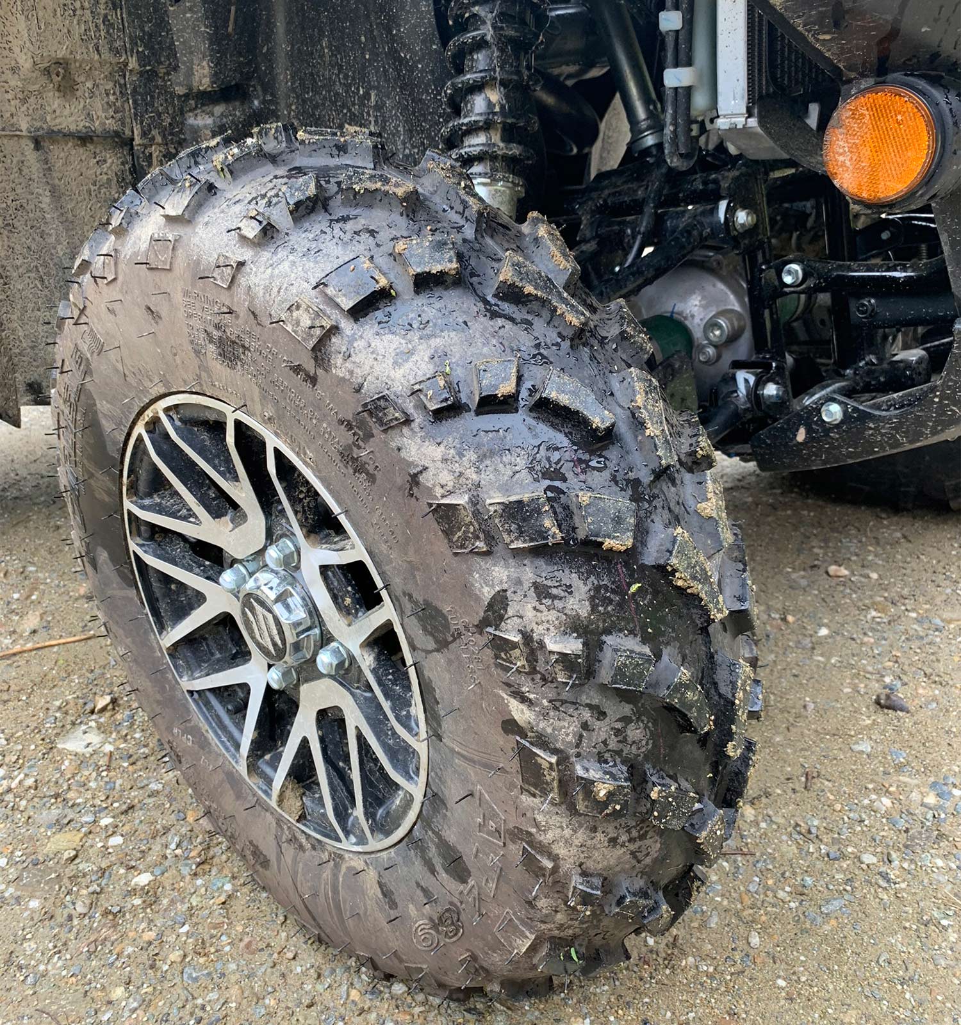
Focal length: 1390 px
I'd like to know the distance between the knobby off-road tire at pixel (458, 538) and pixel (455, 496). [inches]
The distance from the knobby off-road tire at pixel (458, 538) to pixel (455, 496) is 0.9 inches.
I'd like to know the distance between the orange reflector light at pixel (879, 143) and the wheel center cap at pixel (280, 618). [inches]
The distance from the orange reflector light at pixel (879, 143) to the wheel center cap at pixel (280, 618) is 18.5 inches.
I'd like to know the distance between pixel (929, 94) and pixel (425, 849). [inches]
The distance from pixel (929, 94) to pixel (425, 849) is 21.3 inches.
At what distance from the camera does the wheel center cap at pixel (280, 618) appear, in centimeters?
The z-distance from the camera to the wheel center cap at pixel (280, 618) is 87.6 centimeters.
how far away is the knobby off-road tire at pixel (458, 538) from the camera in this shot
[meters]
From the viewpoint of this photo, the knobby off-road tire at pixel (458, 538) is 0.762 meters away.
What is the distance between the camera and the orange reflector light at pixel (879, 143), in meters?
Looking through the camera, the orange reflector light at pixel (879, 143) is about 0.839 meters away.
